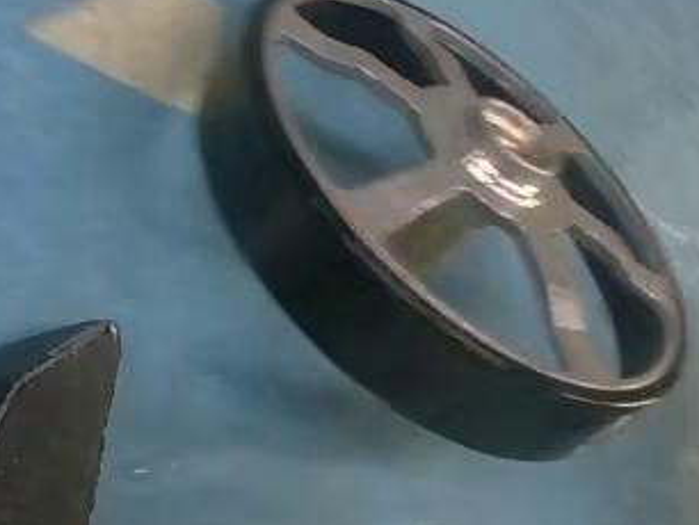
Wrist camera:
**Find the distance between the spot at pixel (154, 208) and the camera.
a. 0.036 meters
b. 0.234 meters
c. 0.067 meters
d. 0.126 meters**
d

**Tell me how far into the scene the spot at pixel (261, 494) sits, measured from the camera.
a. 0.125 meters
b. 0.256 meters**
a

**Checking: how far is the spot at pixel (10, 357) from the spot at pixel (357, 416)?
a. 0.071 meters
b. 0.037 meters**
a

